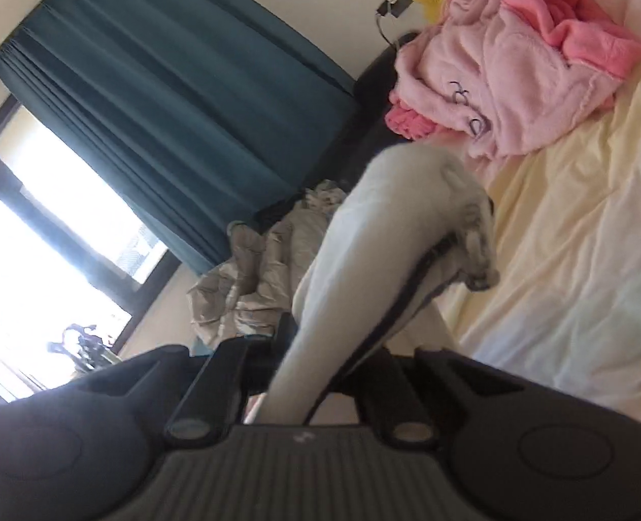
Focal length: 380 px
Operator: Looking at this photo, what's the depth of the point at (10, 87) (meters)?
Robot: Roughly 1.289m.
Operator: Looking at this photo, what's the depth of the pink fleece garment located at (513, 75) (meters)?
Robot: Roughly 0.376m.
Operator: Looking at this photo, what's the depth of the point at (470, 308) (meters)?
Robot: Roughly 0.366m.
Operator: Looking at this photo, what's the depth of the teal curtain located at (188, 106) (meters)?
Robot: Roughly 1.563m.
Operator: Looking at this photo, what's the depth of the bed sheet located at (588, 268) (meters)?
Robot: Roughly 0.256m.
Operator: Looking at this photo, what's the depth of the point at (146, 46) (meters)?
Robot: Roughly 1.496m.
